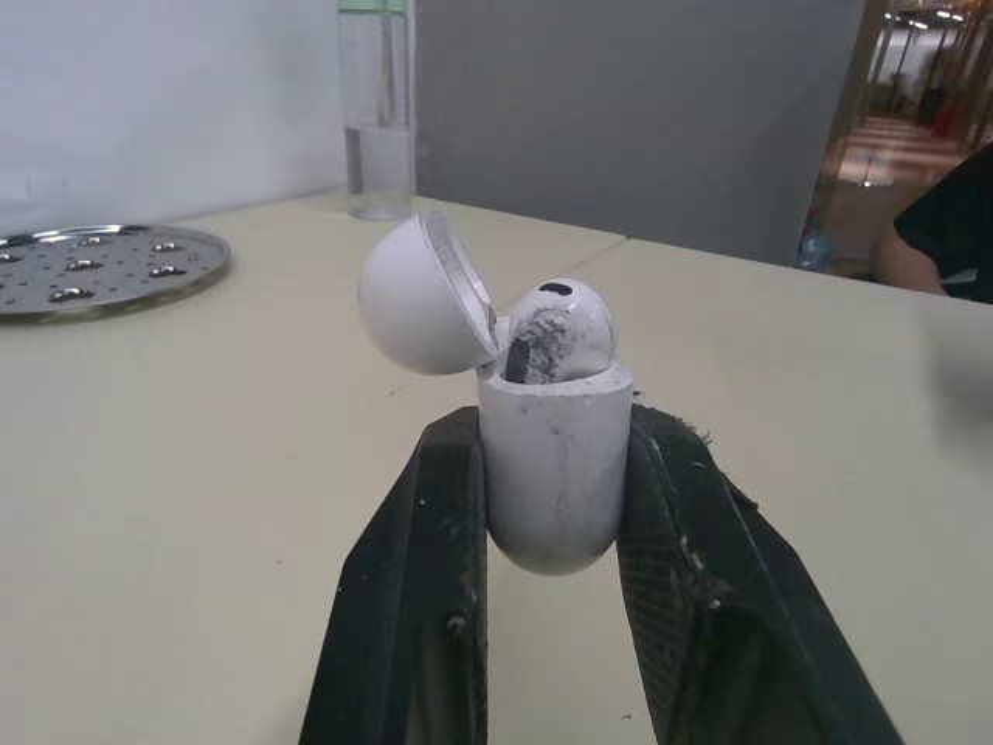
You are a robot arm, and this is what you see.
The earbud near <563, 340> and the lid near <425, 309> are 1.8 cm apart.
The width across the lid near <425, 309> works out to 1.6 cm.
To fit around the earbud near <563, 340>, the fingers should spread 1.3 cm.
